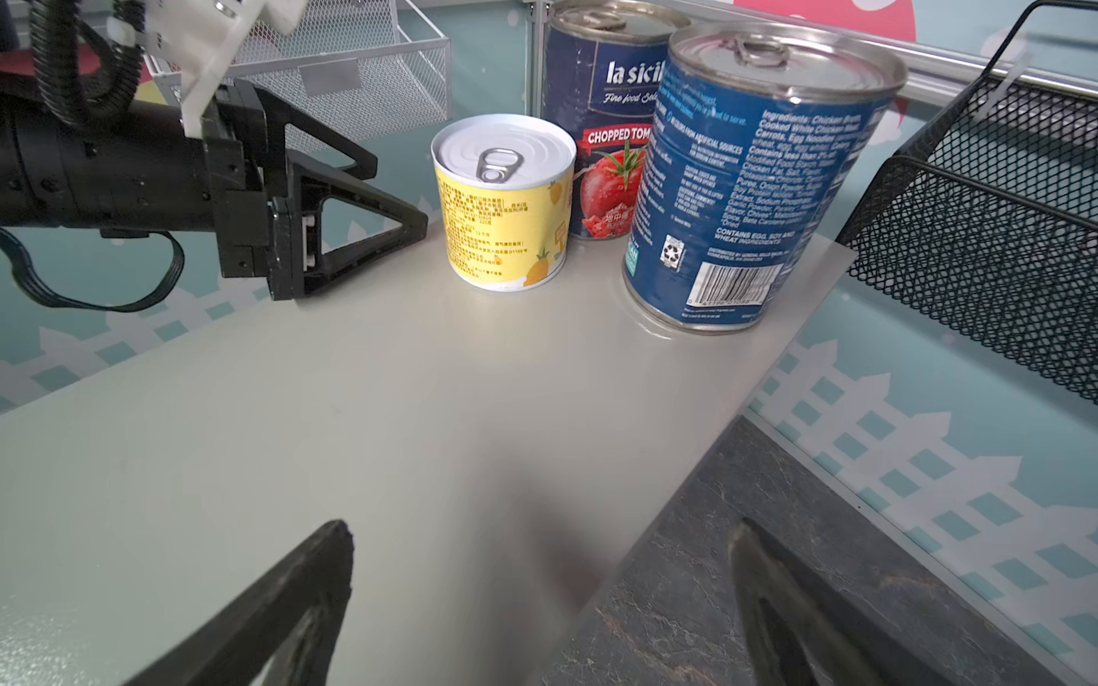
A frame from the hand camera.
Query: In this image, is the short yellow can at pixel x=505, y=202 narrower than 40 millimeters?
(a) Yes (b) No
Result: (b) No
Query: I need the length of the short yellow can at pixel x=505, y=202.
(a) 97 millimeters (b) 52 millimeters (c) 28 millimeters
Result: (a) 97 millimeters
